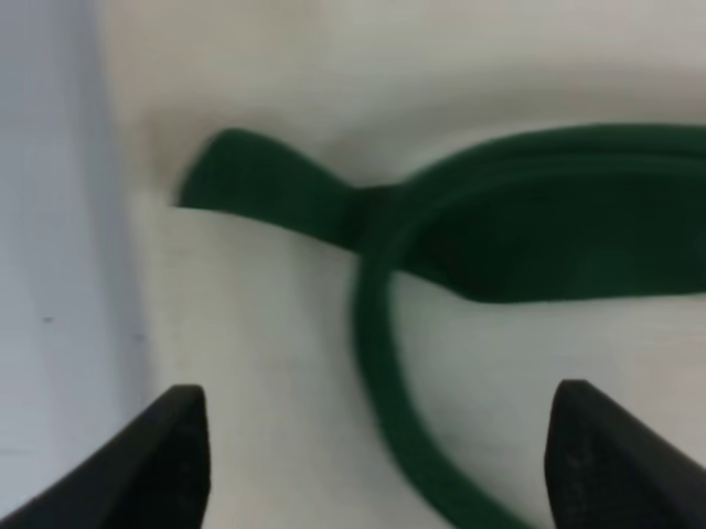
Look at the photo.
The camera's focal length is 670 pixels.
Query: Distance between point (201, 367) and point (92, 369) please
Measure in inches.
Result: 2.0in
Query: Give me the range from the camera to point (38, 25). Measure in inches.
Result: 8.7in
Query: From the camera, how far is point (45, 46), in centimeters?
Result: 22.4cm
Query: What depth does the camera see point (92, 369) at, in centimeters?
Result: 27.3cm
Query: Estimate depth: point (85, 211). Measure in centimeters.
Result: 24.6cm
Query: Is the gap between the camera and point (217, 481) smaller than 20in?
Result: Yep
